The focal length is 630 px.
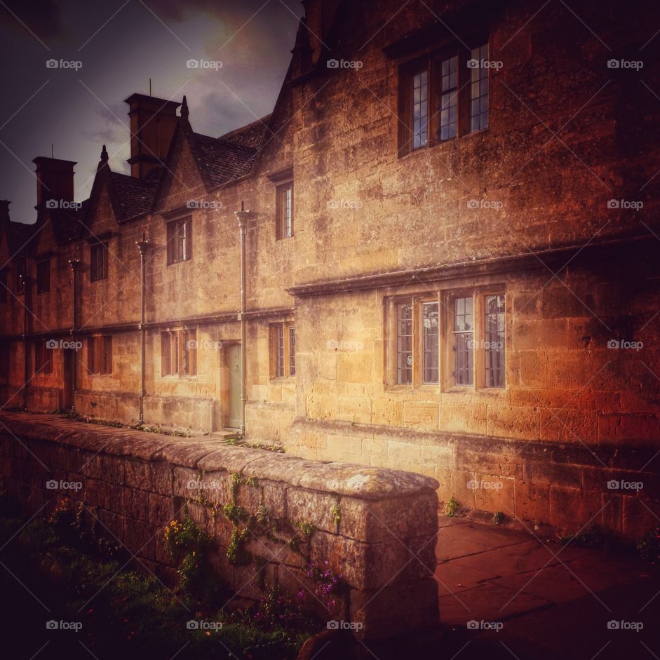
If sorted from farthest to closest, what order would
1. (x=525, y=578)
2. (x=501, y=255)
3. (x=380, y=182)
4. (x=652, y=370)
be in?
(x=380, y=182), (x=501, y=255), (x=652, y=370), (x=525, y=578)

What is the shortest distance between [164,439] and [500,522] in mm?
3977

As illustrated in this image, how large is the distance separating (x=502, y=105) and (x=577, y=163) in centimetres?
133

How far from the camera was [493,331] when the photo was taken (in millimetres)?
7981

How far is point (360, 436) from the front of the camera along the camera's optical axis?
9315 millimetres

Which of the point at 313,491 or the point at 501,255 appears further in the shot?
the point at 501,255

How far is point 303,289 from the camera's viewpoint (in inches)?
405

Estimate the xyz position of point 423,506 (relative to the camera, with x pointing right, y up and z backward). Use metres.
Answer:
(0.60, -1.12, -4.01)

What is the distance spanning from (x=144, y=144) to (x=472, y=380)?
62.2 ft

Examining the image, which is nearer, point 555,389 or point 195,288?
point 555,389

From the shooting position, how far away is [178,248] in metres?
17.1

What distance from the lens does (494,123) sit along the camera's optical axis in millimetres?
7852

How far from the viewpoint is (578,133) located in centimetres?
701

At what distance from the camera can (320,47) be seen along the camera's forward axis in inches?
403

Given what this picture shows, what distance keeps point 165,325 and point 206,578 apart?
508 inches

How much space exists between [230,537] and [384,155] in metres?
6.26

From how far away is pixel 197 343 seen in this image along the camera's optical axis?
53.3 ft

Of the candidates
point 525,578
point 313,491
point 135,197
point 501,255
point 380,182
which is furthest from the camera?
point 135,197

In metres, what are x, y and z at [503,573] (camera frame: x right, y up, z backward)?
(1.53, -2.14, -5.53)

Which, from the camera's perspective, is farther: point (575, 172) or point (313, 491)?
point (575, 172)

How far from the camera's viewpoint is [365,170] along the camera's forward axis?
9.48m

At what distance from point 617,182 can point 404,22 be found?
4.13 meters

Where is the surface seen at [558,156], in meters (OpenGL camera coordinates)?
(2.61, 1.99, -7.19)
